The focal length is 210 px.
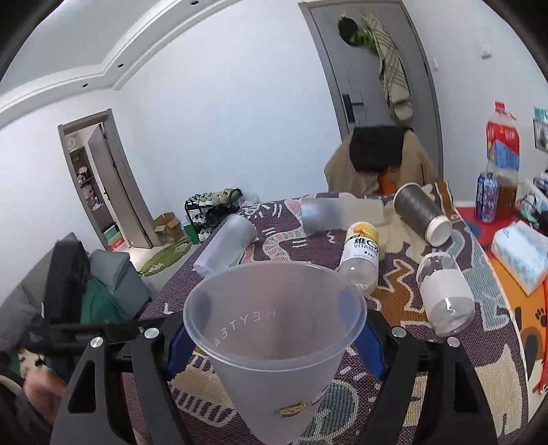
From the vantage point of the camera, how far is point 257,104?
5.159 feet

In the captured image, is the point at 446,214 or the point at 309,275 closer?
the point at 309,275

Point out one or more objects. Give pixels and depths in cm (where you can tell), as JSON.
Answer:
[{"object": "brown chair", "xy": [387, 183], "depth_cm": 86.9}, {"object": "frosted plastic cup", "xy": [274, 346]}]

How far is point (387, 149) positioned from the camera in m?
0.798

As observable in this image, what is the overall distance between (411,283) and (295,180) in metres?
1.687

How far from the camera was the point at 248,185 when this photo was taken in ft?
6.675

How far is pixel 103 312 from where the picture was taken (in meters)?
1.106

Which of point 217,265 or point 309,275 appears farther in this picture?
point 217,265

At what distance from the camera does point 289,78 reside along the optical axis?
1371 mm

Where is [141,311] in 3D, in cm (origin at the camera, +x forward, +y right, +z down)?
(142.0, -110.7, 64.3)

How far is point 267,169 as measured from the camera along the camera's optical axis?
6.209 feet

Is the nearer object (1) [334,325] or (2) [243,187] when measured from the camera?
(1) [334,325]

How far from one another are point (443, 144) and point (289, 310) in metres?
1.915

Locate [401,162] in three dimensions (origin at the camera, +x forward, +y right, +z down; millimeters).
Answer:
(766, 560, -318)

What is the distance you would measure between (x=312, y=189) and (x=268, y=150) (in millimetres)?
532

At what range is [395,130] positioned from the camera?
0.762 metres

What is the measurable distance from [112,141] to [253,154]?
2.006 meters

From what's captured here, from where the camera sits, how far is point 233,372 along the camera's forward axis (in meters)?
0.073
